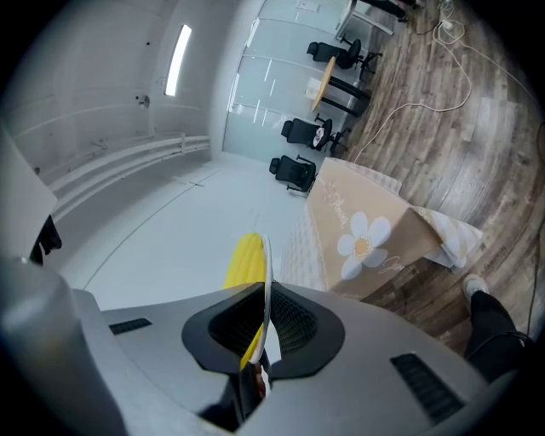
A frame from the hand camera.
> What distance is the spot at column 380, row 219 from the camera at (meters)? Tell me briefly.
The distance from the camera to the spot at column 380, row 219 is 0.230 m.
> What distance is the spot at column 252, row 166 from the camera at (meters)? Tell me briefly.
The distance from the camera to the spot at column 252, row 166 is 2.812 m.
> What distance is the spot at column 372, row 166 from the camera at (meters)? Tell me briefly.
The distance from the camera to the spot at column 372, row 166 is 1.186 m.
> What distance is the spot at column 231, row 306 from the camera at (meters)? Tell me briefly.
The distance from the camera to the spot at column 231, row 306 is 0.066 m.
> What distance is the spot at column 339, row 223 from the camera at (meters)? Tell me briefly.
The distance from the camera to the spot at column 339, row 223 is 0.391 m.
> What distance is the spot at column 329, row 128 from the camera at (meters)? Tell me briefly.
The distance from the camera to the spot at column 329, row 128 is 1.725 m.
